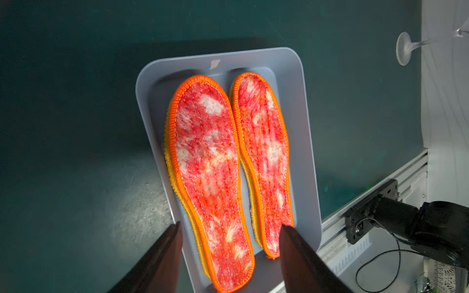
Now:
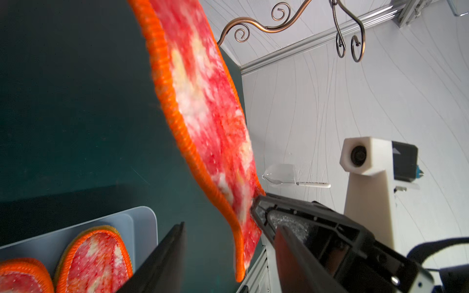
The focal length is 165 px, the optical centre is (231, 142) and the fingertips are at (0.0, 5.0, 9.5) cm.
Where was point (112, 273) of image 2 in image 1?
[267, 114]
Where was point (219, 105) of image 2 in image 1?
out of view
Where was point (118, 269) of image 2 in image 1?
[271, 111]
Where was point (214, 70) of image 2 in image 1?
out of view
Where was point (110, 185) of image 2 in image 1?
[250, 37]
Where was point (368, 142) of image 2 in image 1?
out of view
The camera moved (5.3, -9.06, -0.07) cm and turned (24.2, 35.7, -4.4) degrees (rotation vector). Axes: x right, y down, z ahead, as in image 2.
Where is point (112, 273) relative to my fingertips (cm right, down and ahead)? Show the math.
Match in image 1: (267, 114)
Lens distortion: small, but non-square pixels can throw off triangulation
Depth ≈ 19.1 cm
Right of the camera ≈ -13.9 cm
Down from the camera ≈ 14.4 cm
From the fingertips = (right, down, depth) - fingertips = (-13.9, 14.4, 19.1) - (0.0, 5.0, 9.5) = (-13.9, 9.4, 9.6) cm
Between the fingers? no
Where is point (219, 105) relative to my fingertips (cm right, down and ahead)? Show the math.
Match in image 1: out of view, so can't triangulate
Depth ≈ 11.3 cm
Right of the camera = (x - centre x) × depth / focal length = (219 - 231) × 11.3 / 165 = -0.8 cm
Down from the camera = (y - centre y) × depth / focal length = (105 - 142) × 11.3 / 165 = -2.5 cm
From the fingertips = (right, down, depth) - fingertips = (-0.8, -2.5, 11.3) - (0.0, 5.0, 9.5) = (-0.8, -7.5, 1.8) cm
Between the fingers? no
